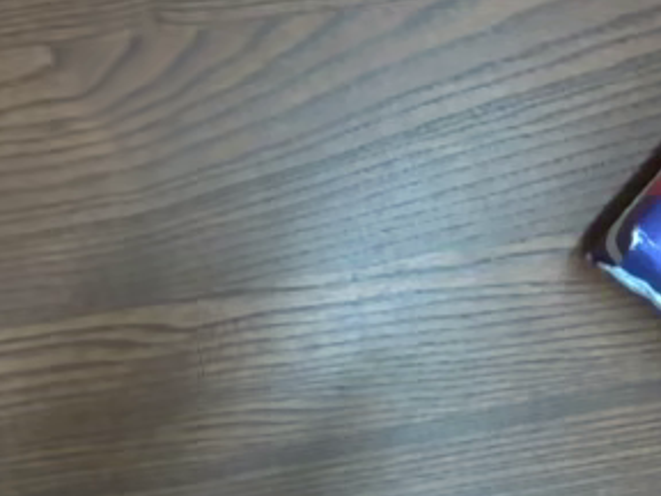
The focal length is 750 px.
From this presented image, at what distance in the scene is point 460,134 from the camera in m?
0.349

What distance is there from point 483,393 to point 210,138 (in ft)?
0.558

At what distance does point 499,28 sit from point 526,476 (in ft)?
0.687

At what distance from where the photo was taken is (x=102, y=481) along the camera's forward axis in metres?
0.324

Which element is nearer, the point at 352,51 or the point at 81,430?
the point at 81,430

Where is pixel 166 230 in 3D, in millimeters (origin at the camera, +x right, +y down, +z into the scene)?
(-73, -7, 337)

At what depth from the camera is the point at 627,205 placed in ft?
1.148

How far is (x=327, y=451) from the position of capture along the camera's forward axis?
0.330m

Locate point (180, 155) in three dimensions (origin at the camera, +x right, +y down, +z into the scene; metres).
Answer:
(-0.068, -0.042, 0.341)

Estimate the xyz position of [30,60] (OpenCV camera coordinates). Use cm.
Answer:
(-13.5, -8.4, 34.3)

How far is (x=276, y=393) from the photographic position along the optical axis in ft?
1.089

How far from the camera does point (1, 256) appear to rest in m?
0.332

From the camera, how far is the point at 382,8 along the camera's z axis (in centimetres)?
35.4

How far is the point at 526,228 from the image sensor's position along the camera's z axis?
346mm

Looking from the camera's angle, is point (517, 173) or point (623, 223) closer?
point (623, 223)

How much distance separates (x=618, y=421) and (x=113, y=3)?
30.2 cm

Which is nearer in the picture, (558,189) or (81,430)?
(81,430)

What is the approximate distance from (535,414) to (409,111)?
5.97 inches

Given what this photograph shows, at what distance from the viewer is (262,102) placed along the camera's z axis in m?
0.346

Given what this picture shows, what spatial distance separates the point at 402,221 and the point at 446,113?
55 mm

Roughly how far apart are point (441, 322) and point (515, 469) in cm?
7.5
